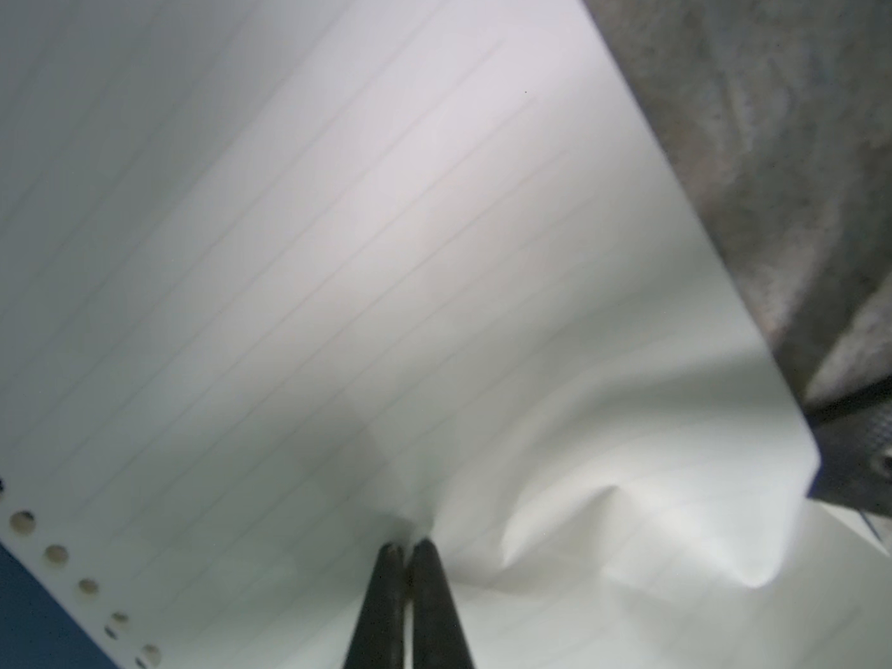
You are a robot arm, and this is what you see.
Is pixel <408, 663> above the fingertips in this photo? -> No.
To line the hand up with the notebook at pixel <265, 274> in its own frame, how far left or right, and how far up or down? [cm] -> The gripper should go 2.6 cm to the left and 5.9 cm up.
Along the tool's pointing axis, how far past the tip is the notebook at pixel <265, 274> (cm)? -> 0.9 cm along the approach axis.
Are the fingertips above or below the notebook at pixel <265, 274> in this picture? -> The fingertips appear below the notebook at pixel <265, 274> in the picture.
